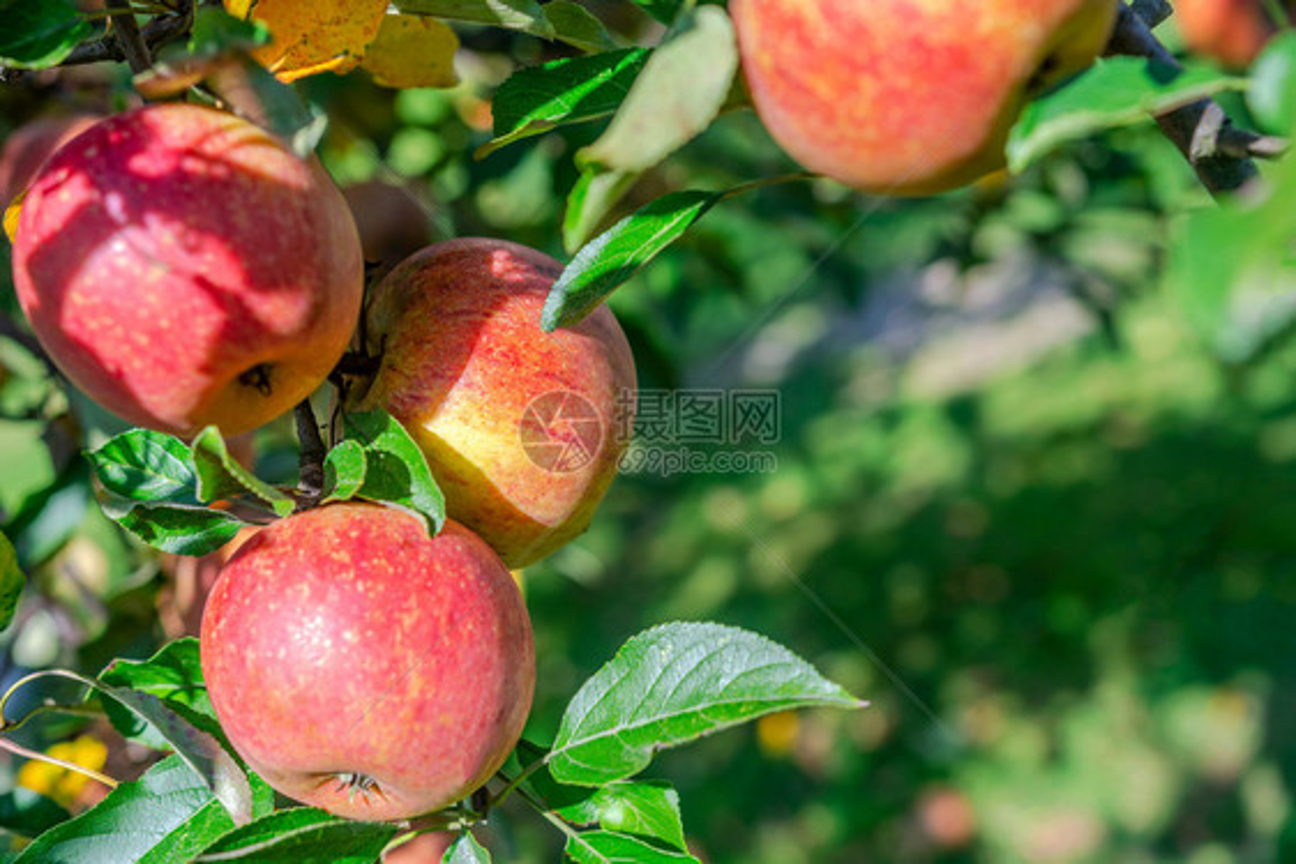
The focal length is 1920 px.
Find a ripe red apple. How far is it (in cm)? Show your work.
Pixel: (190, 270)
Opposite edges: (28, 192), (342, 344)
Span in the image = √((342 − 28)² + (344 − 192)²) = 349 px
Real span ≈ 7.6 cm
Depth = focal length × real span / span in the image = 1920 × 7.6 / 349 = 41.8 cm
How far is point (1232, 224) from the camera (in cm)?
32.2
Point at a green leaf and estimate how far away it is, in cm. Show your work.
Pixel: (679, 696)
Opposite edges: (554, 743), (805, 662)
Span in the image = √((805 − 554)² + (743 − 662)²) = 264 px
Real span ≈ 6.4 cm
Depth = focal length × real span / span in the image = 1920 × 6.4 / 264 = 46.5 cm
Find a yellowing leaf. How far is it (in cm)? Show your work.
Pixel: (413, 54)
Opposite edges: (365, 54), (453, 54)
Span in the image = 453 − 365 = 88 px
Real span ≈ 2.3 cm
Depth = focal length × real span / span in the image = 1920 × 2.3 / 88 = 50.2 cm
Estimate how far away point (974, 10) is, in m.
0.383
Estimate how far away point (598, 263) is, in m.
0.447
